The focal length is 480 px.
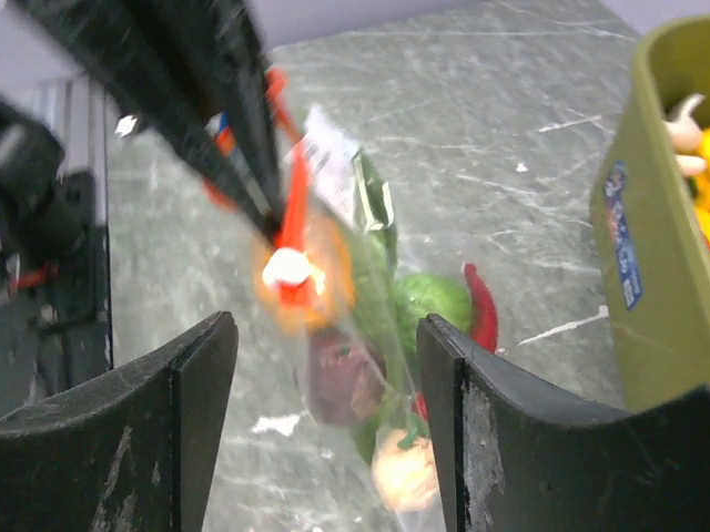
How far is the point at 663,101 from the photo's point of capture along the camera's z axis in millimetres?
401

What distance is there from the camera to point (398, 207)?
1.607ft

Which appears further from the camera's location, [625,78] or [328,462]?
[625,78]

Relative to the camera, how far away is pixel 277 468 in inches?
13.94

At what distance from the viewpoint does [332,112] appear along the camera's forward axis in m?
0.58

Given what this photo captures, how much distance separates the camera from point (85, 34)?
0.490ft

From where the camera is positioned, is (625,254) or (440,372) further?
(625,254)

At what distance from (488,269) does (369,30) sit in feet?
1.38

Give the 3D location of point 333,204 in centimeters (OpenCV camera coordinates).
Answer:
(-0.9, -2.5, 19.4)

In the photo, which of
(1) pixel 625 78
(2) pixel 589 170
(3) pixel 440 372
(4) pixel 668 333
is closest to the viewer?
(3) pixel 440 372

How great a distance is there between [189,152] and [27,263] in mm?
356

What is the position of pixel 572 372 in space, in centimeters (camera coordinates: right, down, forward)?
(17.4, 8.5, 38.7)

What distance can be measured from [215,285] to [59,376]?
149 millimetres

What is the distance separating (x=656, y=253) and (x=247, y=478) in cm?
31.7

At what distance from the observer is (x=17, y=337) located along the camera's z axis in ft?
1.36

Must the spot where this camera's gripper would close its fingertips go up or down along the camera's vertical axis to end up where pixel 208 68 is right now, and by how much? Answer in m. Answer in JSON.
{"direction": "up", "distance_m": 0.090}

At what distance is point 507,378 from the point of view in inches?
3.57

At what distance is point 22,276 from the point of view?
445mm

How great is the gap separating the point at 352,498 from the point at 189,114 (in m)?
0.28

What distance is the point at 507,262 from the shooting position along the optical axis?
1.469 feet

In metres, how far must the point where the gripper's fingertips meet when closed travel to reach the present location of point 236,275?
0.32

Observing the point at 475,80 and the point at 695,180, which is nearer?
the point at 695,180

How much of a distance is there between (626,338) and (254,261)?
31.7 cm

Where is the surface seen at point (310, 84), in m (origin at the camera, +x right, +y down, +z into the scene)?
(-0.058, -0.231, 0.610)

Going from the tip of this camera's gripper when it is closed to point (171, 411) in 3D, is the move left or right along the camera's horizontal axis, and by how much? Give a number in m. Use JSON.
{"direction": "left", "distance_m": 0.025}

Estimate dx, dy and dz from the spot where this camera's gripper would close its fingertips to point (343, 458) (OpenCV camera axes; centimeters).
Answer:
(0.0, 12.4, 20.7)

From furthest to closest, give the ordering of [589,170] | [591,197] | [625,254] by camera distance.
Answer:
[589,170], [591,197], [625,254]
